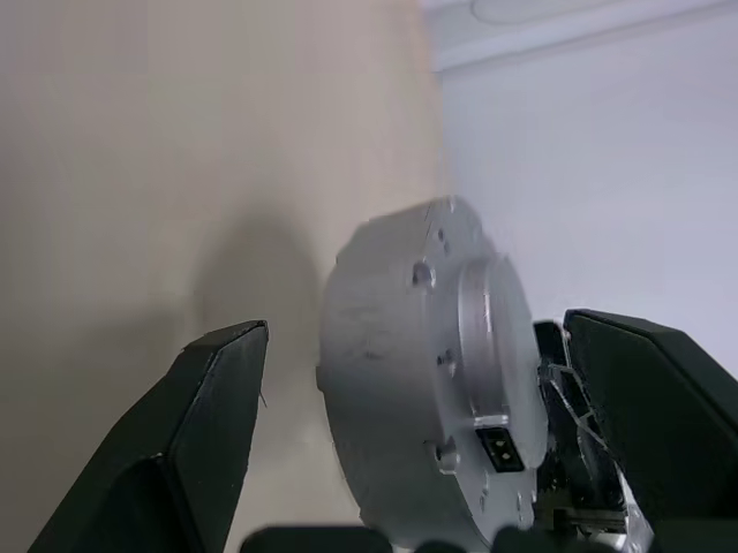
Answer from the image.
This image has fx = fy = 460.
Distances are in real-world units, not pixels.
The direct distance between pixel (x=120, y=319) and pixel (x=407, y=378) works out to 68 millimetres.
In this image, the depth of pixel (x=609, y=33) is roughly 818 millimetres.
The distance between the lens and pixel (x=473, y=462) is 98 millimetres.
